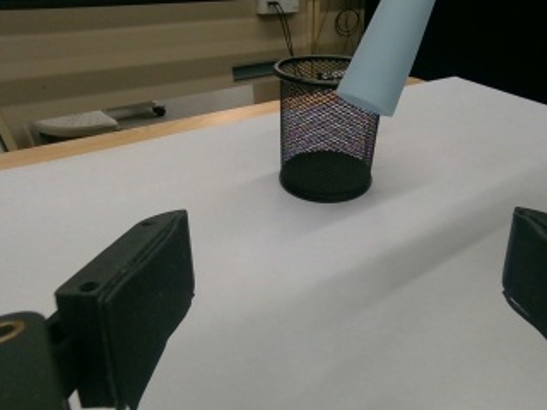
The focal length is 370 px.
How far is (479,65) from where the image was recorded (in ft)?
3.347

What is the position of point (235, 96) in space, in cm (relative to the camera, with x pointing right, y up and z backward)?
(-22.3, 64.4, -223.5)

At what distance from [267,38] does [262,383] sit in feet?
4.919

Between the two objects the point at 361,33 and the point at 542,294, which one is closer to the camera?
the point at 542,294

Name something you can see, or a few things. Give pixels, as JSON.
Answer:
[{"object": "mesh cup", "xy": [323, 139]}]

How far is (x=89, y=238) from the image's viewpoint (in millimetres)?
280

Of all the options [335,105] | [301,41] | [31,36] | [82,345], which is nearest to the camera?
[82,345]

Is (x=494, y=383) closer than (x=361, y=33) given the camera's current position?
Yes

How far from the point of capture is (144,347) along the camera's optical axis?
7.5 cm

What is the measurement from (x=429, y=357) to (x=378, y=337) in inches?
1.08

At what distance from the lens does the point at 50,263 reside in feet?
0.848

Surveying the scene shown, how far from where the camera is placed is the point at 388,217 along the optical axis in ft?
0.936

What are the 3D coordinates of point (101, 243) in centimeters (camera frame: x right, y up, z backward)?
(-12.0, -2.7, -27.4)

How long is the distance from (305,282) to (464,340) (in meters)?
0.096

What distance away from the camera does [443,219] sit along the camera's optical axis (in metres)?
0.279

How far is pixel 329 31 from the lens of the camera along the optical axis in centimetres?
157.2

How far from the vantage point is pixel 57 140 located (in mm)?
1828

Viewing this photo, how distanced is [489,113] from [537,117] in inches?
2.38
